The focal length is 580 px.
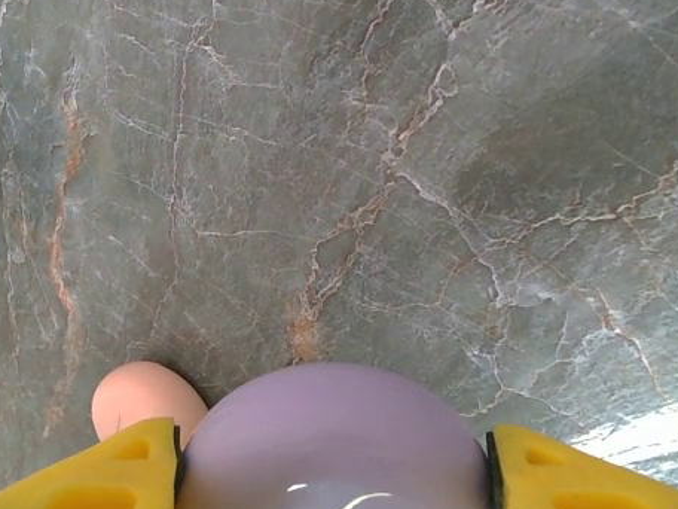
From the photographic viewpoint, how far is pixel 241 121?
15.4 cm

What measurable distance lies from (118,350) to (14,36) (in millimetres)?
116

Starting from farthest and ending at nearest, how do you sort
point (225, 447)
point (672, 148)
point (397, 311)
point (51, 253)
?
point (51, 253)
point (397, 311)
point (672, 148)
point (225, 447)

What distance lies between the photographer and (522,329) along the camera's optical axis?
13.6 cm

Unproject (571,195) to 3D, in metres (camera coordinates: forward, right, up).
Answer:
(0.119, 0.048, 0.012)

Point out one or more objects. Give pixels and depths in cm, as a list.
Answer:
- lilac charging case (333,496): 7.1 cm

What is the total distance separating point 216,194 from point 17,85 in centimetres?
8.8

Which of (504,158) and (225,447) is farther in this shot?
(504,158)

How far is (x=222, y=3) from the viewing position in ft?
0.470

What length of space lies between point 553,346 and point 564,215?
0.105 feet

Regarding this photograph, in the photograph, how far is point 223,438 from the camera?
0.251 ft

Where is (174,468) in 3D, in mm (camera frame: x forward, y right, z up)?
(76, -21, -28)

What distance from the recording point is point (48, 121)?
0.194 metres

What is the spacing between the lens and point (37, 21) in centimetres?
17.9

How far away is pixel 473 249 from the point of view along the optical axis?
0.135 meters

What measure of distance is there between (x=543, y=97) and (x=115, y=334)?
176 mm

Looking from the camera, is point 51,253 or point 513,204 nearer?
point 513,204

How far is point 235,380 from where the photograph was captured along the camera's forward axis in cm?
19.6
